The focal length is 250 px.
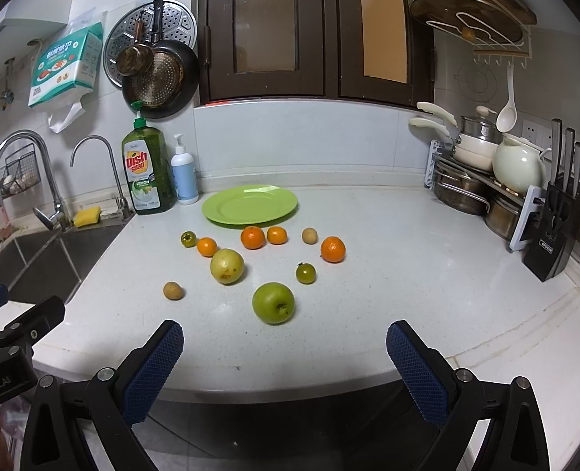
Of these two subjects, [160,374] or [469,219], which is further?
[469,219]

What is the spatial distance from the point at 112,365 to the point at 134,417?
0.806ft

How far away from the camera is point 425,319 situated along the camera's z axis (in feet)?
0.927

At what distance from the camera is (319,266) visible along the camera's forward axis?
0.388 meters

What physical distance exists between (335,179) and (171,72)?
1.802 ft

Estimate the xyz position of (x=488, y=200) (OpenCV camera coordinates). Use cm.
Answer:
(55.0, -10.5, 51.7)

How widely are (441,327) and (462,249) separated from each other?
244 millimetres

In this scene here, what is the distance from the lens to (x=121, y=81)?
0.455 metres

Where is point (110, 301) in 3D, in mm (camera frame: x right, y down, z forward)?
(-280, 100, 303)

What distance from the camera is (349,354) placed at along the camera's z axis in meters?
0.246

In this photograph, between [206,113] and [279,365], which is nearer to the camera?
[279,365]

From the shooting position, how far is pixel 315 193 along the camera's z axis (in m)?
0.660

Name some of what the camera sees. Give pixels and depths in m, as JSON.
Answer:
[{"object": "green apple", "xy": [273, 303], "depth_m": 0.268}, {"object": "empty green plate", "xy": [249, 205], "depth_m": 0.585}, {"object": "counter", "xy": [402, 273], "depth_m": 0.368}]

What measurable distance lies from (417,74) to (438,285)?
70.9 cm

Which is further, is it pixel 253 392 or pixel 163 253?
pixel 163 253

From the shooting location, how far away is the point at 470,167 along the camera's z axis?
0.529 m

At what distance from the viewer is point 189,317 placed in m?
0.291

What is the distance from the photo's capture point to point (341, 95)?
2.141 feet
